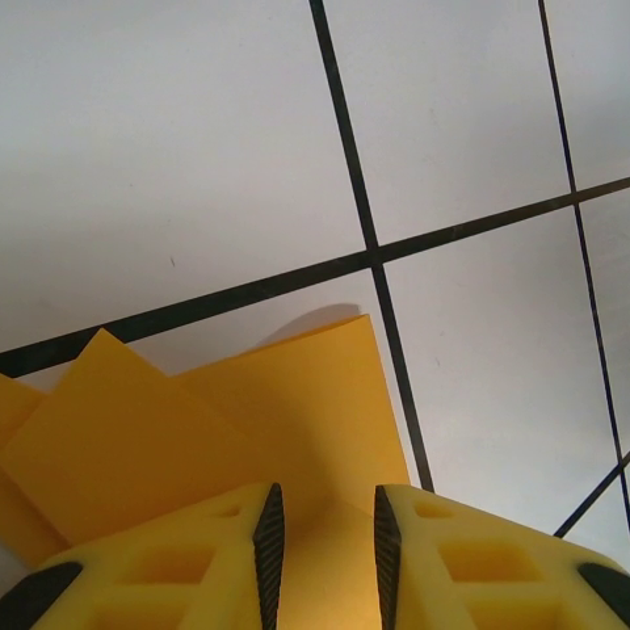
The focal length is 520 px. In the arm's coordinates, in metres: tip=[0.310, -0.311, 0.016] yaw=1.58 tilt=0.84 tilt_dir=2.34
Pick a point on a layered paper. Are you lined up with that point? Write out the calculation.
Layered paper: at (232, 435)
Where the gripper would land if lowered straight down: (303, 498)
Error right in the image ≈ -0.017 m
Error up in the image ≈ 0.014 m
Image right, in the arm's axes = (cos(yaw), sin(yaw)) = (cos(1.58), sin(1.58)) = (-0.009, 1.000)
Image up, in the arm's axes = (-sin(yaw), cos(yaw)) = (-1.000, -0.009)
Move = error right × image right + error up × image up = -0.017 × (-0.009, 1.000) + 0.014 × (-1.000, -0.009) = (-0.014, -0.017) m
Target = tip + move = (0.310, -0.311) + (-0.014, -0.017) = (0.296, -0.328) m
Length of the move = √((-0.014)² + (-0.017)²) = 0.022 m
Lined up (within 0.02 m)? 0.022 ≥ 0.02, so no
